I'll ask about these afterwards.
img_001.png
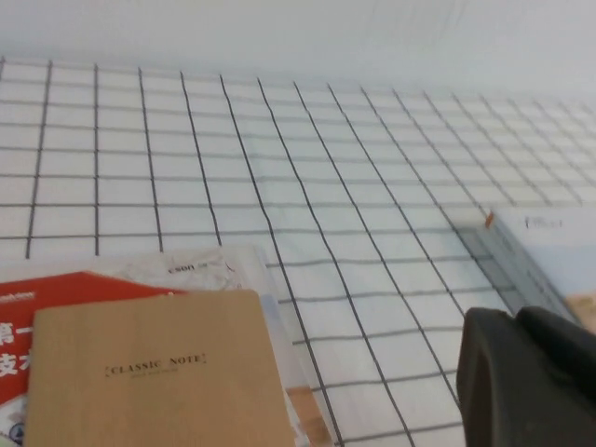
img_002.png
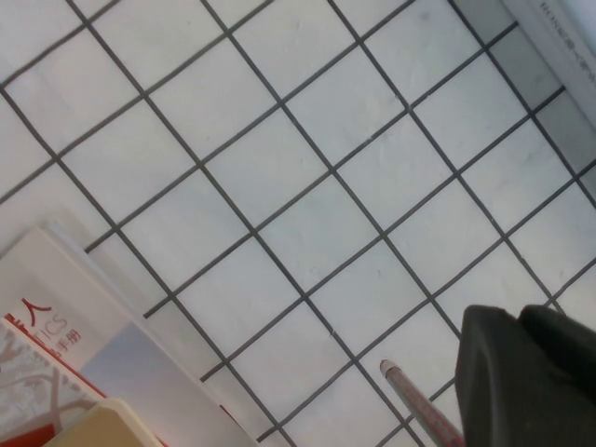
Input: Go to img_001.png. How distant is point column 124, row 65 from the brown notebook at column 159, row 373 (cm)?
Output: Approximately 44.7 cm.
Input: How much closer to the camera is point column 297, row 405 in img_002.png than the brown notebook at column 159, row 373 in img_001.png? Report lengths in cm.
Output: 6.3 cm.
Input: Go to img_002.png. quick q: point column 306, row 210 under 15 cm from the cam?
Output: No.
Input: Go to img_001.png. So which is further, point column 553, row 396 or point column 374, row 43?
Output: Point column 374, row 43.
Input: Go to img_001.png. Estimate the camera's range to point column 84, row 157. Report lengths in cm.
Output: Approximately 52.0 cm.
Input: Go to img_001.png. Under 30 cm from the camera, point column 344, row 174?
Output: No.
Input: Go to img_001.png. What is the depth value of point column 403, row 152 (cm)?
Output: Approximately 65.0 cm.
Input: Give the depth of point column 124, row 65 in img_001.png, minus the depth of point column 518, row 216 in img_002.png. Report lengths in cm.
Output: 38.2 cm.
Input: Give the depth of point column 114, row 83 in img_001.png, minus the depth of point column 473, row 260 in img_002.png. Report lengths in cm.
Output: 35.1 cm.
